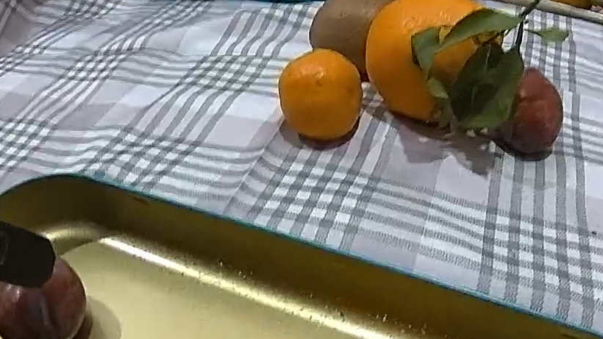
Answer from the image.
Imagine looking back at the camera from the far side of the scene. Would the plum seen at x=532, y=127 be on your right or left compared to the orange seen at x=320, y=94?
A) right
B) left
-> B) left
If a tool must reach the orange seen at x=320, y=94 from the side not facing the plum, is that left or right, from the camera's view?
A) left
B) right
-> A) left
